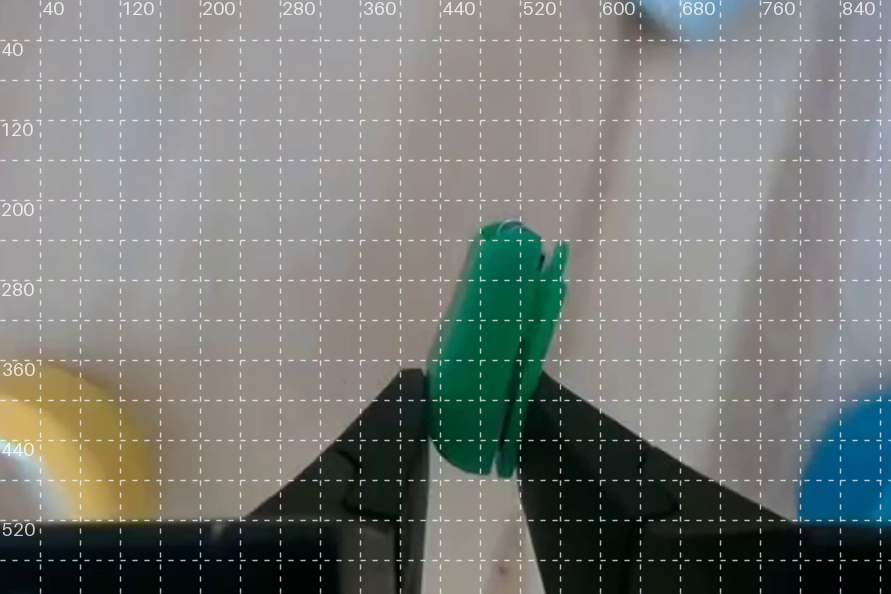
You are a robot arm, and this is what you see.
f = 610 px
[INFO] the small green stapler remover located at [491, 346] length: 3.9 cm
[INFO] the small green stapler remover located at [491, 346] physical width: 1.7 cm
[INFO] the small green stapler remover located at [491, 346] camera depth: 9.5 cm
